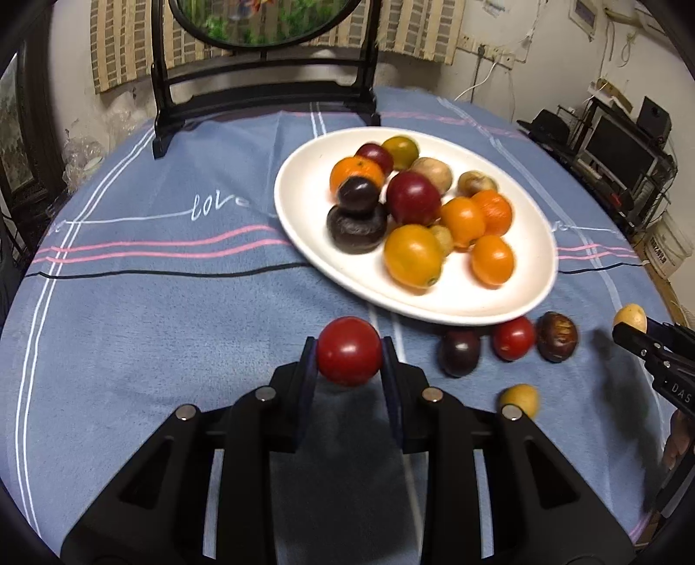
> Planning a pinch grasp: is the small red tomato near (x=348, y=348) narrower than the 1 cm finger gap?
no
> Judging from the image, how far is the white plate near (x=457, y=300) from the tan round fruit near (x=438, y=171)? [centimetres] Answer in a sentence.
The straight-line distance between the white plate near (x=457, y=300) and the tan round fruit near (x=438, y=171) is 13.3 cm.
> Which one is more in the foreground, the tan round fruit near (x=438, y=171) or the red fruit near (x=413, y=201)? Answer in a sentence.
Of the tan round fruit near (x=438, y=171) and the red fruit near (x=413, y=201), the lower depth value goes to the red fruit.
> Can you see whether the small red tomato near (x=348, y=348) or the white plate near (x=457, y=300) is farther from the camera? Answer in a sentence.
Between the small red tomato near (x=348, y=348) and the white plate near (x=457, y=300), the greater distance from the camera belongs to the white plate.
